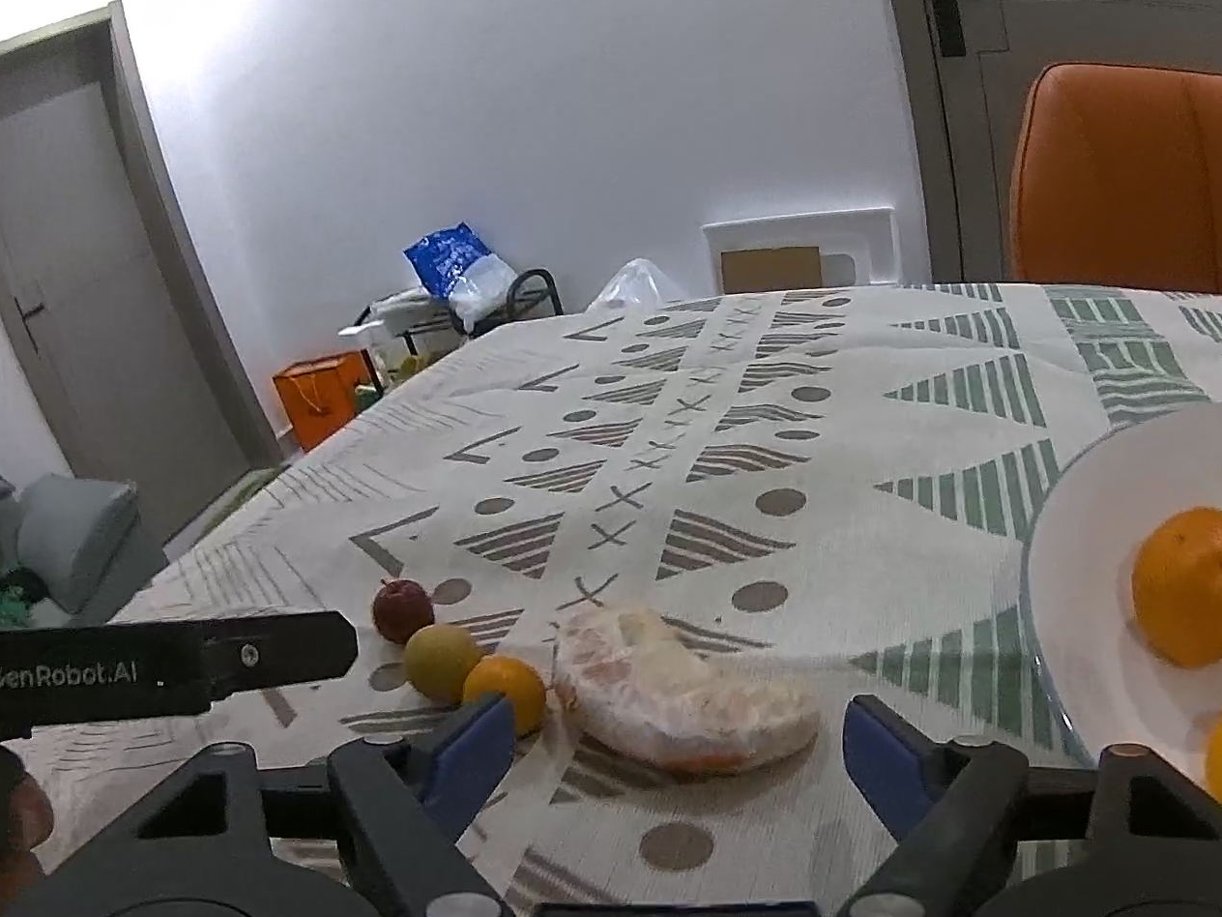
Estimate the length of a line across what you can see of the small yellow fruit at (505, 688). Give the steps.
True size ≈ 2.5 cm
Endpoints: (474, 668), (543, 713)
Size in the image = √((543 - 474)² + (713 - 668)²) = 82 px
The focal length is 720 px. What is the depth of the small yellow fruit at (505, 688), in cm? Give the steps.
Depth = focal length × true size / size in the image = 720 × 2.5 / 82 = 22.0 cm
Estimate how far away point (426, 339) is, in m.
2.002
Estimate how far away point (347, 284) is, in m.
2.163
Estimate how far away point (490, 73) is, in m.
1.587
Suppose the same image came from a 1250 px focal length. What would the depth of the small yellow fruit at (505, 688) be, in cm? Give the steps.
Depth = focal length × true size / size in the image = 1250 × 2.5 / 82 = 38.1 cm
